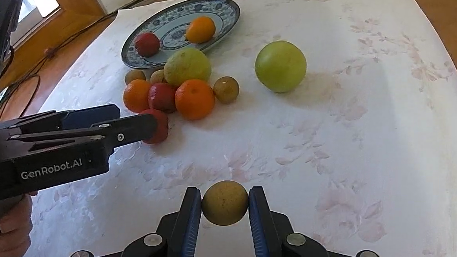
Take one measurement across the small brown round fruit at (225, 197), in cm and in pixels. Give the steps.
Actual span ~ 2.2 cm
Endpoints: (225, 180), (225, 225)
Apparent span = 225 - 180 = 45 px
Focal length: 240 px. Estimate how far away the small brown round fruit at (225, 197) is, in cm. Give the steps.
Distance = focal length * actual span / apparent span = 240 * 2.2 / 45 = 11.7 cm
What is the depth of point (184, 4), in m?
0.359
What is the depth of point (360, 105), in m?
0.184
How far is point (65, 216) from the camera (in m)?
0.200
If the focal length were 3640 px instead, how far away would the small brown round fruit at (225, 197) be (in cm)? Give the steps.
Distance = focal length * actual span / apparent span = 3640 * 2.2 / 45 = 178.0 cm
